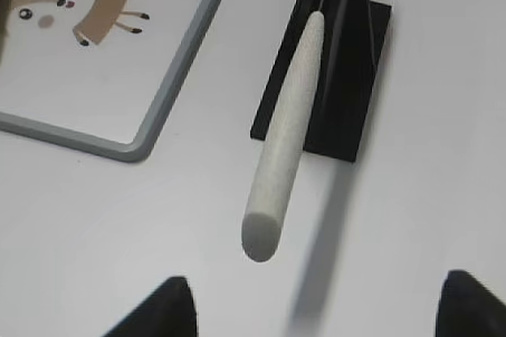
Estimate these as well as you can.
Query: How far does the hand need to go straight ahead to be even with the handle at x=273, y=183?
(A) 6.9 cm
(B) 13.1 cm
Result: B
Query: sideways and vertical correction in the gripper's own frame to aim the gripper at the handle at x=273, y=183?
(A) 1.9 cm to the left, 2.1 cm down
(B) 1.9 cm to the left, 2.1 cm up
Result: A
